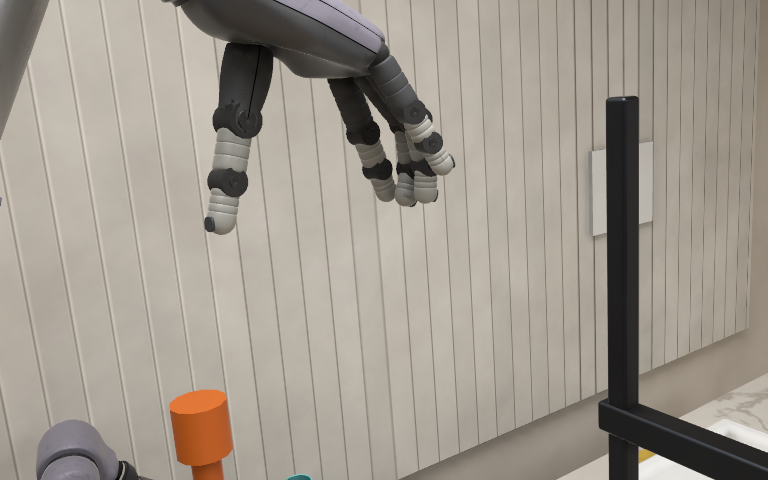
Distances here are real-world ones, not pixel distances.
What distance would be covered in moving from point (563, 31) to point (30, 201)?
3.314ft

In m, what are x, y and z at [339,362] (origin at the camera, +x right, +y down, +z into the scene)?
(-0.076, 0.209, 1.223)

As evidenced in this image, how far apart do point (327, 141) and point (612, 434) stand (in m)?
0.762

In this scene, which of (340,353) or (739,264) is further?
(739,264)

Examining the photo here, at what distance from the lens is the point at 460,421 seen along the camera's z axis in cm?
139.9

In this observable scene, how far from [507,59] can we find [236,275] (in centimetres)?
64.9

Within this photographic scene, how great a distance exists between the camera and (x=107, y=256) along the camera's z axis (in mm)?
987

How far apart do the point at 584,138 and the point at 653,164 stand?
0.793ft

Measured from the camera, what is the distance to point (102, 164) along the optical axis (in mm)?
967

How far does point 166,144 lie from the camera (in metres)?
1.010

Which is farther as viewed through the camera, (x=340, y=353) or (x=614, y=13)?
(x=614, y=13)

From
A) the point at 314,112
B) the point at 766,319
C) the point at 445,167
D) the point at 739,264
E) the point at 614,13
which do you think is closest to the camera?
the point at 445,167

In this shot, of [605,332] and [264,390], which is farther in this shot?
[605,332]

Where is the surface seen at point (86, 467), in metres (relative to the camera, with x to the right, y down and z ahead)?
(-0.344, 0.263, 0.827)

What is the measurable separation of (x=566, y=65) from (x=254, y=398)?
0.875 meters

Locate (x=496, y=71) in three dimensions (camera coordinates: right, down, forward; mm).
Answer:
(209, -313, 1327)

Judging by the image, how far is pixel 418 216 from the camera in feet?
4.178

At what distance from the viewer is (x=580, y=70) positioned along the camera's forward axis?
4.755ft

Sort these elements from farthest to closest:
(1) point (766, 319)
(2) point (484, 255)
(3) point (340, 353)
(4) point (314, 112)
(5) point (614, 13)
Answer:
(1) point (766, 319) → (5) point (614, 13) → (2) point (484, 255) → (3) point (340, 353) → (4) point (314, 112)

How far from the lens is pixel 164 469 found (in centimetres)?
107.5

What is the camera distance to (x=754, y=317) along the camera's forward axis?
2.012 meters

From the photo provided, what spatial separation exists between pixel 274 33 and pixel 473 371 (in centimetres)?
113.1

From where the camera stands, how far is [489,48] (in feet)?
4.300
